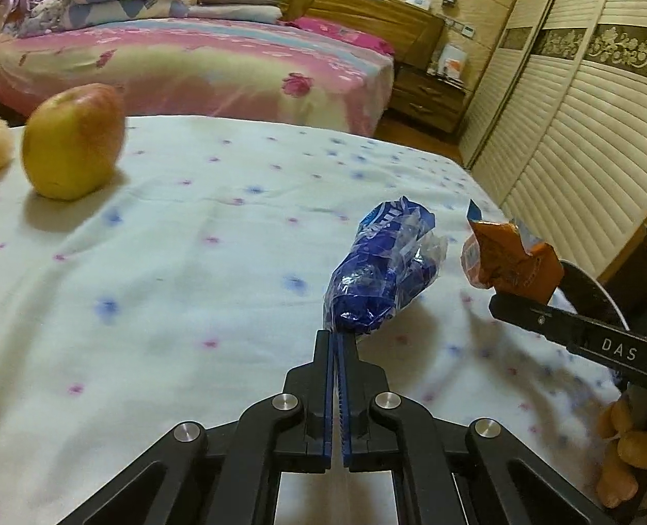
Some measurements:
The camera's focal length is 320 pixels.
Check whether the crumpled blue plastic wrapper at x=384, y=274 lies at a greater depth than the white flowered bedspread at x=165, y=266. No.
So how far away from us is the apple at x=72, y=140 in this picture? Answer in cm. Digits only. 14.9
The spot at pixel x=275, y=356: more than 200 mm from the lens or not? No.
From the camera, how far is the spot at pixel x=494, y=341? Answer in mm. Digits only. 201
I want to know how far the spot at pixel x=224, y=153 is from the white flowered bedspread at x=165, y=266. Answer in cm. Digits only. 14.8
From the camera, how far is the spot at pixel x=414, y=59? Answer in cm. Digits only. 195.2
